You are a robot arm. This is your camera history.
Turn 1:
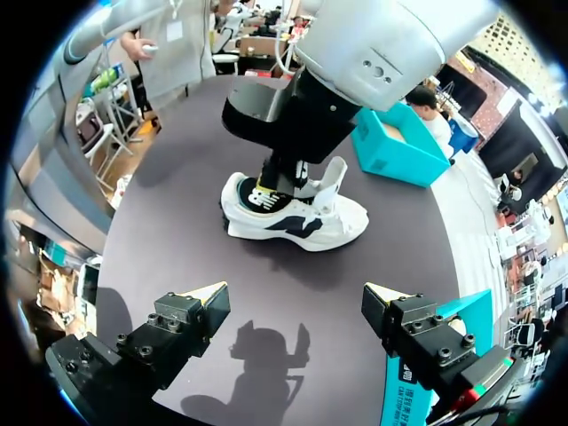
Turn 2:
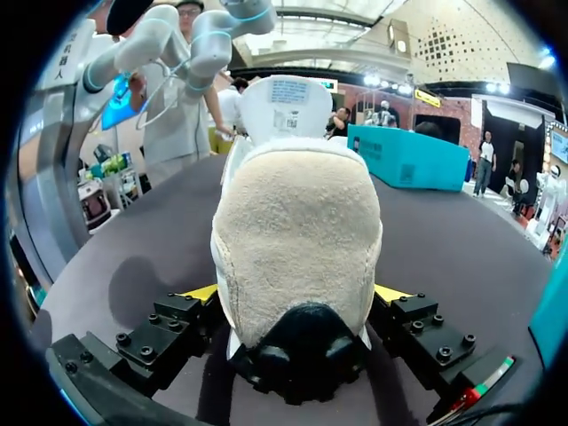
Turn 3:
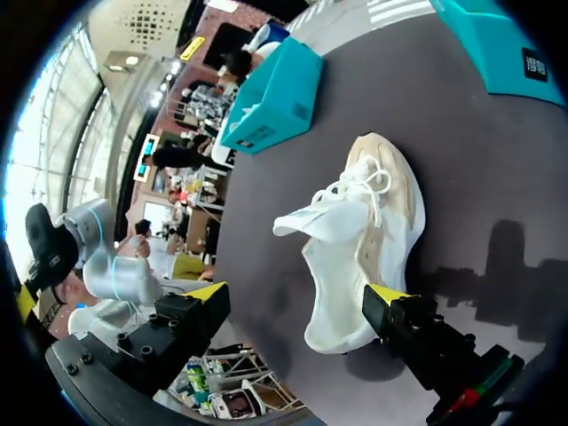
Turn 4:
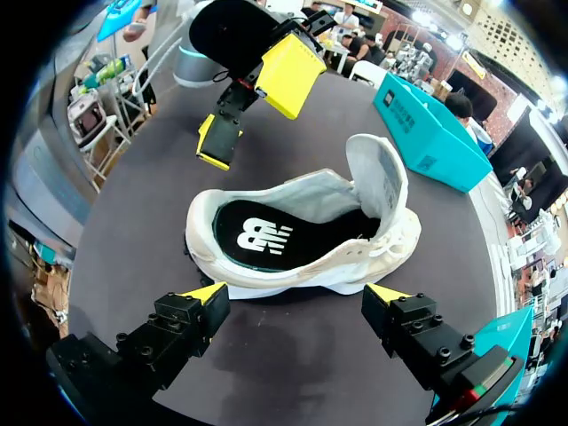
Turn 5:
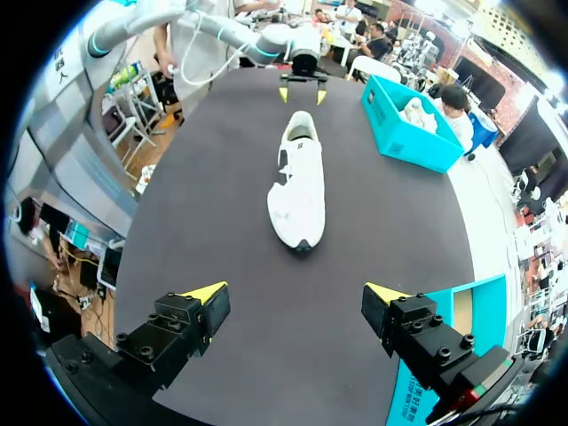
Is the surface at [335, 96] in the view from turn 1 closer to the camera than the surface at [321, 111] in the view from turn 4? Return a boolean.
True
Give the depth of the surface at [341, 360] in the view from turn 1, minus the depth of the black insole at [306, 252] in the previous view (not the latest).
9.7 cm.
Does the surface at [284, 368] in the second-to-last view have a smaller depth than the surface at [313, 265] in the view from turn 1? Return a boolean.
True
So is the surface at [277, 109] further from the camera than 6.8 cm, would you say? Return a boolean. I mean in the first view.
True
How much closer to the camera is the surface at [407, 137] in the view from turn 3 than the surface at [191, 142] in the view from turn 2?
56.0 cm.
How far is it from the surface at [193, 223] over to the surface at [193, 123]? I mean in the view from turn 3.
387.2 cm.
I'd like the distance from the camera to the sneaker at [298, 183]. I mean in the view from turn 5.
32.6 cm.
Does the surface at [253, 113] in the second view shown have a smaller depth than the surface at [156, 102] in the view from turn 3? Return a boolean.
True
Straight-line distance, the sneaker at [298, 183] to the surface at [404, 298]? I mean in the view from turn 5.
27.6 cm.
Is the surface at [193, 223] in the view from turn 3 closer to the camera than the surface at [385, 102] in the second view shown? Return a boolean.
True
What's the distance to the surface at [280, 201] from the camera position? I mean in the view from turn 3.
47.8 cm.
